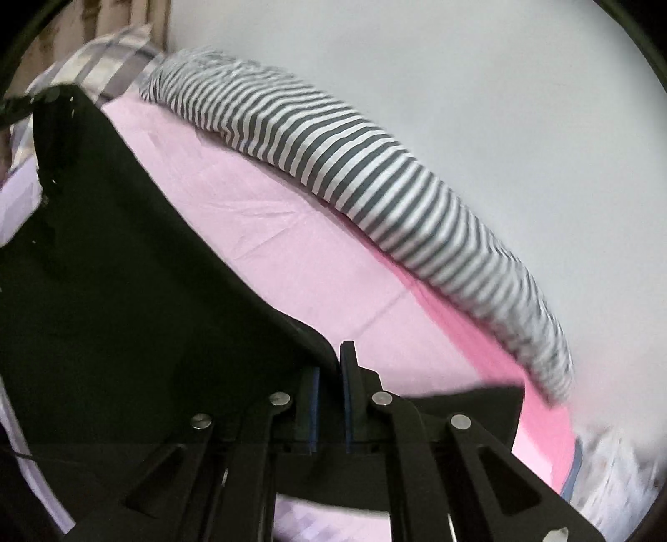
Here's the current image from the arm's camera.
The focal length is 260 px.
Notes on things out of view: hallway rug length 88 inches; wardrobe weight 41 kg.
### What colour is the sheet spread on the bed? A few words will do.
Pink

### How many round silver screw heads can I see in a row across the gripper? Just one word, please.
Four

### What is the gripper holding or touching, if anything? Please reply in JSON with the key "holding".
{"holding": "black cloth"}

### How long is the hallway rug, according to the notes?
The hallway rug is 88 inches long.

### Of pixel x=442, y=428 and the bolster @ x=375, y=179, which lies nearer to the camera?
pixel x=442, y=428

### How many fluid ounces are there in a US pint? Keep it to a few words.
16 US fluid ounces

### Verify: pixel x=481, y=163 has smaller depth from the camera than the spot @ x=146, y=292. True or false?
false

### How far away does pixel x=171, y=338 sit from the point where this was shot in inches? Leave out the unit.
5.6

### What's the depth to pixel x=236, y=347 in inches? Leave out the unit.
5.8

